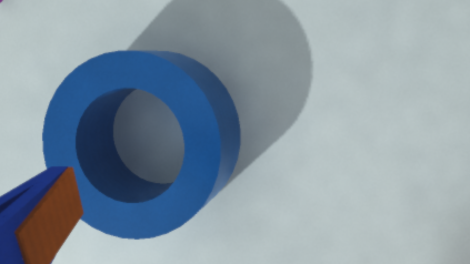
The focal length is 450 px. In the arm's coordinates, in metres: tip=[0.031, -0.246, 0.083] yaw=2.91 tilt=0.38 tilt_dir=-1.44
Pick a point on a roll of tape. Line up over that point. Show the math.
Roll of tape: at (98, 156)
Spot straight below the gripper: (321, 150)
Error right in the image ≈ -0.066 m
Error up in the image ≈ -0.002 m
Image right, in the arm's axes = (cos(yaw), sin(yaw)) = (cos(2.91), sin(2.91)) = (-0.973, 0.230)
Image up, in the arm's axes = (-sin(yaw), cos(yaw)) = (-0.230, -0.973)
Move = error right * image right + error up * image up = -0.066 * (-0.973, 0.230) + (-0.002) * (-0.230, -0.973) = (0.065, -0.013) m
Target = tip + move = (0.031, -0.246) + (0.065, -0.013) = (0.096, -0.259) m
Length of the move = sqrt(0.065^2 + (-0.013)^2) = 0.066 m
Already lined up (within 0.02 m)? 0.066 >= 0.02, so no
